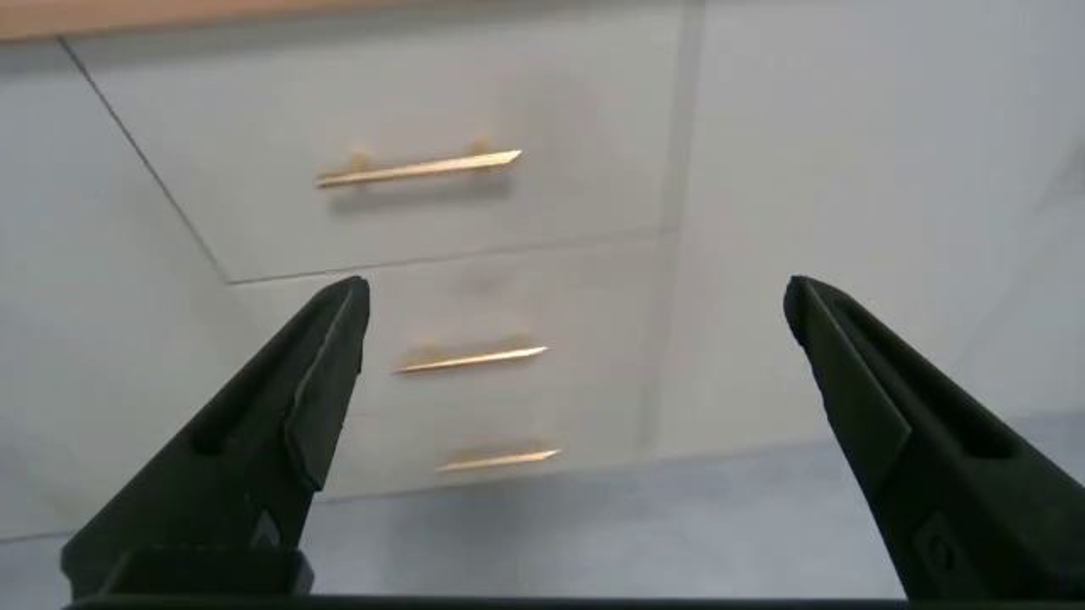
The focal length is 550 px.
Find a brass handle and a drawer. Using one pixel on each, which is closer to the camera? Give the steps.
Brass handle: pixel (521, 458), depth ≈ 74.7 cm
Drawer: pixel (250, 102), depth ≈ 36.7 cm
Depths: 36.7 < 74.7
Closer to the camera: drawer
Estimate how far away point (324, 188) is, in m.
0.422
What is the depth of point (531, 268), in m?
0.505
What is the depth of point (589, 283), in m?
0.527
